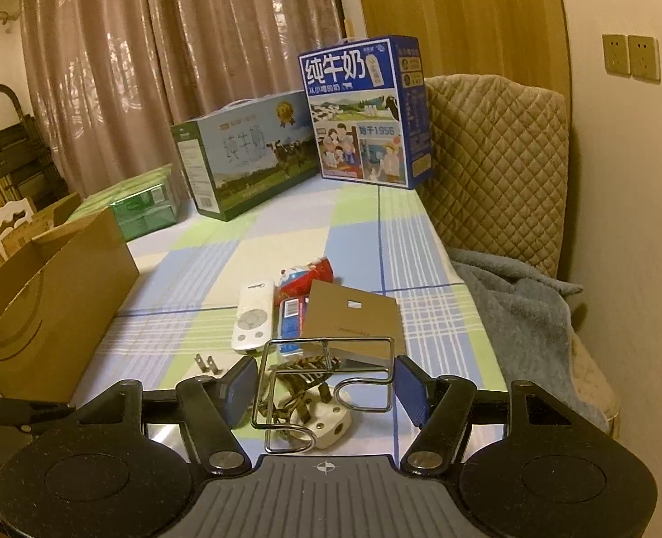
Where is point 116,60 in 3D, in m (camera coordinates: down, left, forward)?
(-1.086, 1.090, 1.228)

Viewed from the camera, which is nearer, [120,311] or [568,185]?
[120,311]

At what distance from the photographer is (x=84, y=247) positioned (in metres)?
0.362

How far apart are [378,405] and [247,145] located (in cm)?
53.4

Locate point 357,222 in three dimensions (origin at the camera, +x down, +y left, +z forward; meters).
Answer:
(-0.071, -0.041, 0.517)

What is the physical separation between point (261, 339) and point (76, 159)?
2.033 meters

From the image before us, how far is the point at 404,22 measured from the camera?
0.559 m

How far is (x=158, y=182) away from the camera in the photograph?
24.79 inches

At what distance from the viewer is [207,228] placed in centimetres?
61.6

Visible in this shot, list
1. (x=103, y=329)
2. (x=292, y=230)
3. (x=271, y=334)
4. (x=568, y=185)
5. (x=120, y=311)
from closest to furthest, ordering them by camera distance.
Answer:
(x=271, y=334) → (x=103, y=329) → (x=120, y=311) → (x=292, y=230) → (x=568, y=185)

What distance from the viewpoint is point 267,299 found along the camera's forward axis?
365mm

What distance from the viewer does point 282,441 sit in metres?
0.224

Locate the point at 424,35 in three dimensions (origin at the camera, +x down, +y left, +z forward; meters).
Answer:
(-0.496, -0.197, 0.571)

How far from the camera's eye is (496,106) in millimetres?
597

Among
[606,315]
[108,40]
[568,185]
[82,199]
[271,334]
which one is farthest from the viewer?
[82,199]

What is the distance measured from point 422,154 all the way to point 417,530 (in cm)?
63.1

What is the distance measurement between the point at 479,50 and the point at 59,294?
861mm

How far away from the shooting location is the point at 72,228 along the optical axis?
1.433ft

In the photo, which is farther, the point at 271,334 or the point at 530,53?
the point at 530,53

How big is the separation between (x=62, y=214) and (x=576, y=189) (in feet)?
5.706

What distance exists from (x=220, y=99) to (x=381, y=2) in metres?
1.100

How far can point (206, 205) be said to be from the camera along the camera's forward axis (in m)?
0.641

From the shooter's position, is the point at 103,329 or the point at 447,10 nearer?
the point at 103,329
